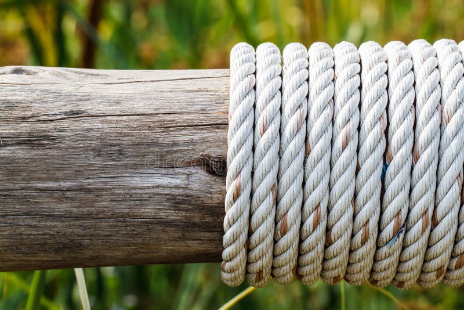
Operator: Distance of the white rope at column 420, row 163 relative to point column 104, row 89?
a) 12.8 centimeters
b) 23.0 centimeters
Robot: b)
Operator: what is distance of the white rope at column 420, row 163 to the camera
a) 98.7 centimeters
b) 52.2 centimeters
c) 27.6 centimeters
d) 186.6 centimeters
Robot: b)
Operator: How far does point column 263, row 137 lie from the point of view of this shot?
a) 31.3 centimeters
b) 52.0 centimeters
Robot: b)
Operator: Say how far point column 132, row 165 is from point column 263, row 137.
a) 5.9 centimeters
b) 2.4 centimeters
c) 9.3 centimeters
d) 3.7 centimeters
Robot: c)
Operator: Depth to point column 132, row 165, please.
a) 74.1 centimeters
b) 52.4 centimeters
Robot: b)
